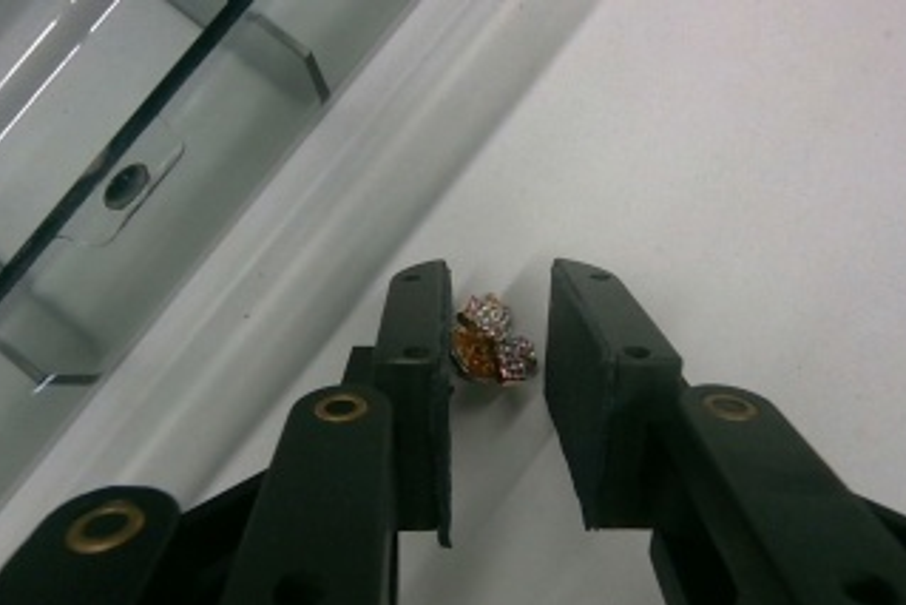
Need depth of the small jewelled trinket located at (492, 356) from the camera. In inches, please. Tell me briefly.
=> 4.1 inches from the camera.
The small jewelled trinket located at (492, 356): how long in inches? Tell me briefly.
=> It comes to about 0.6 inches.
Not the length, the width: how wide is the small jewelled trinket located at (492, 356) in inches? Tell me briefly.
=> Approximately 0.4 inches.
